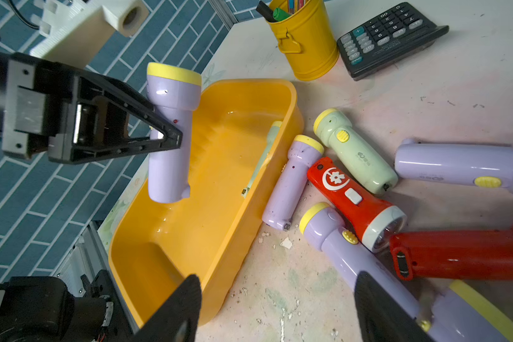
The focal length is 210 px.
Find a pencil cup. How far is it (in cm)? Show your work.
Location: (303, 32)
Endpoints: (277, 39), (329, 24)
Size in pixels = √((329 − 277)² + (39 − 24)²) = 54 px
Actual size ≈ 8.7 cm
Depth = focal length × actual size / size in pixels = 210 × 8.7 / 54 = 33.8 cm
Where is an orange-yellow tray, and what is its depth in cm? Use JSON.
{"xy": [194, 235], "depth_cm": 36.7}
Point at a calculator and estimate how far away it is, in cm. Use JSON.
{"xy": [399, 32], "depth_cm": 31.3}
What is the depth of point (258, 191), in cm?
26.5
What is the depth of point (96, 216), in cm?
59.4
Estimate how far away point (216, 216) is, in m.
0.362
